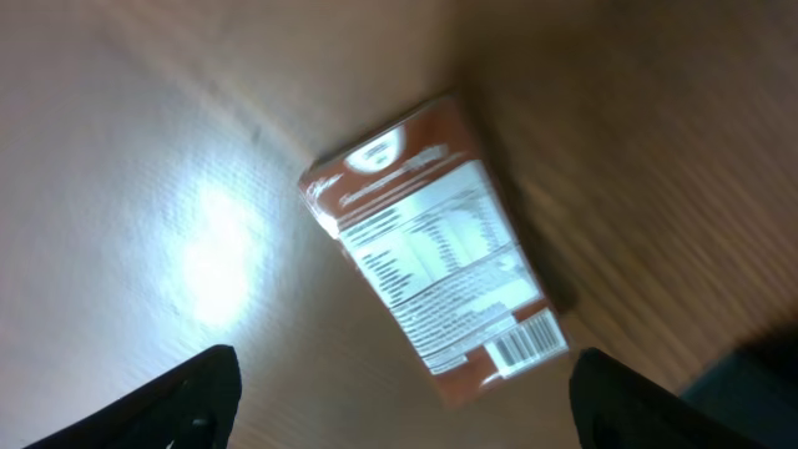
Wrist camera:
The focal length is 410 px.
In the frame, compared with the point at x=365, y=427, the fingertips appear higher.
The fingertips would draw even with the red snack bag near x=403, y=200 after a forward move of 3.7 in.
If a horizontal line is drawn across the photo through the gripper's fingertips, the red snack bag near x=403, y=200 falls above it.
